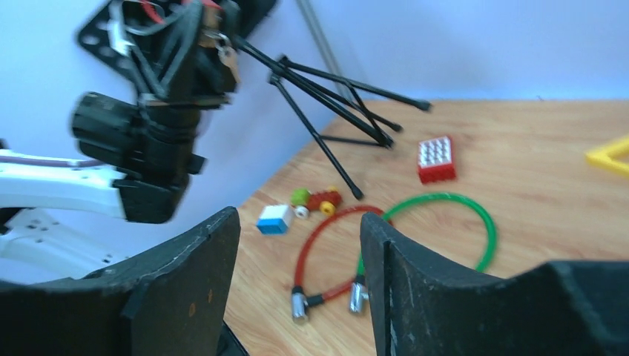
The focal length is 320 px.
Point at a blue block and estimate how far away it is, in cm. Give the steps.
Pixel: (271, 226)
Opposite edges: (257, 227), (287, 225)
Apparent size = √((287 − 257)² + (227 − 225)²) = 30 px
Real size ≈ 6.7 cm
Depth = focal length × real size / apparent size = 320 × 6.7 / 30 = 71.5 cm
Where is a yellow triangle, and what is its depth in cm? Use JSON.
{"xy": [601, 157], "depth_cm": 45.3}
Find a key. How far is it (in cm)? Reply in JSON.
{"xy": [228, 55], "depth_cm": 26.6}
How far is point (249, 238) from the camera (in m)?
0.72
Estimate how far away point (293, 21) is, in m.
0.93
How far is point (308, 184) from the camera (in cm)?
78.2
